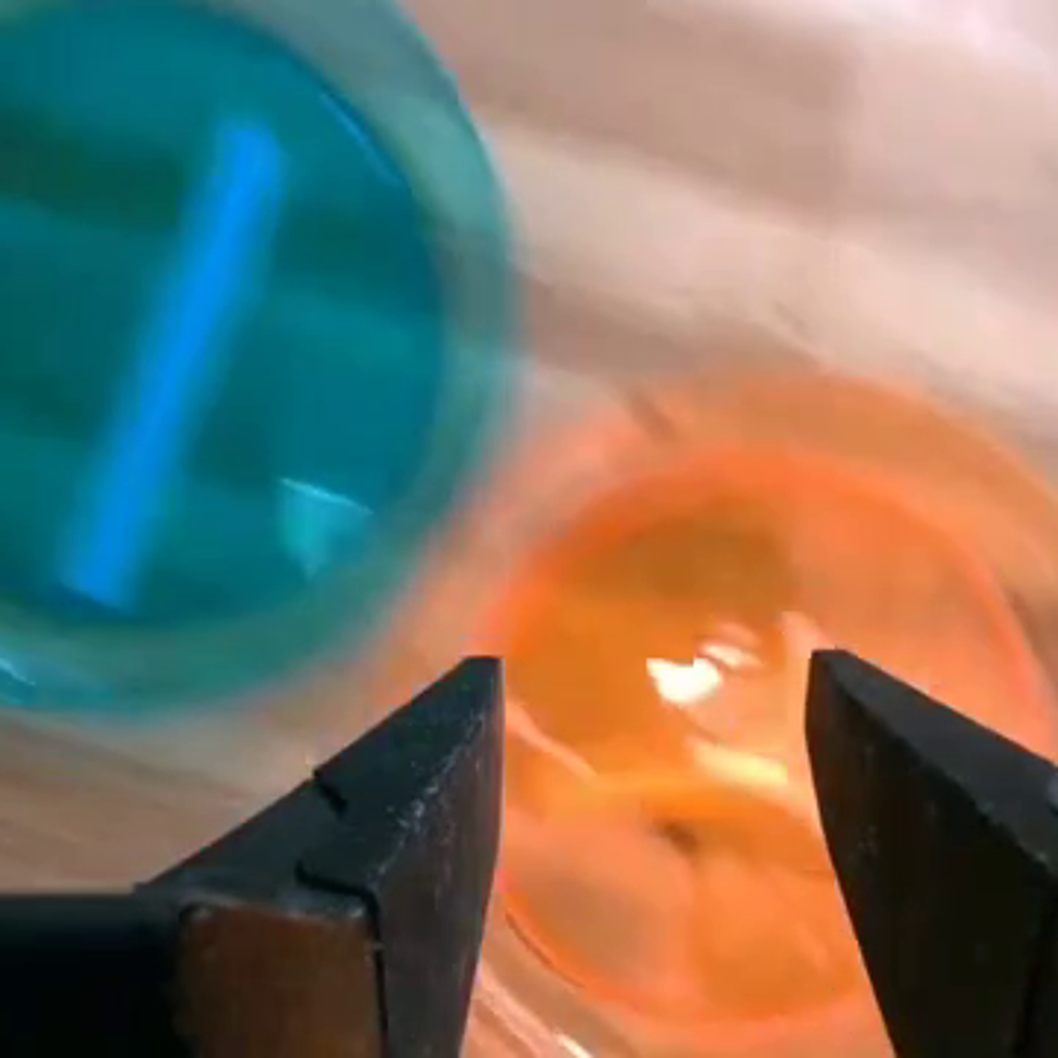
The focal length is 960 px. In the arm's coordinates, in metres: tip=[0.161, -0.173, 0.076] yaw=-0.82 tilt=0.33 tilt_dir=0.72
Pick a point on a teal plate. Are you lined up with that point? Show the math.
Teal plate: at (54, 357)
Where the gripper would land: (622, 603)
Error right in the image: about -0.114 m
Error up in the image: about 0.049 m
Image right, in the arm's axes = (cos(yaw), sin(yaw)) = (cos(-0.82), sin(-0.82)) = (0.682, -0.731)
Image up, in the arm's axes = (-sin(yaw), cos(yaw)) = (0.731, 0.682)
Move = error right * image right + error up * image up = -0.114 * (0.682, -0.731) + 0.049 * (0.731, 0.682) = (-0.042, 0.117) m
Target = tip + move = (0.161, -0.173) + (-0.042, 0.117) = (0.119, -0.056) m
Distance to move = sqrt((-0.042)^2 + 0.117^2) = 0.124 m
Lined up (within 0.02 m)? 0.124 >= 0.02, so no
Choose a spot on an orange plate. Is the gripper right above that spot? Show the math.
Orange plate: at (742, 603)
Where the gripper would land: (622, 603)
Error right in the image: about 0.025 m
Error up in the image: about 0.000 m
Image right, in the arm's axes = (cos(yaw), sin(yaw)) = (cos(-0.82), sin(-0.82)) = (0.682, -0.731)
Image up, in the arm's axes = (-sin(yaw), cos(yaw)) = (0.731, 0.682)
Move = error right * image right + error up * image up = 0.025 * (0.682, -0.731) + 0.000 * (0.731, 0.682) = (0.017, -0.018) m
Target = tip + move = (0.161, -0.173) + (0.017, -0.018) = (0.178, -0.191) m
Distance to move = sqrt(0.017^2 + (-0.018)^2) = 0.025 m
Lined up (within 0.02 m)? 0.025 >= 0.02, so no
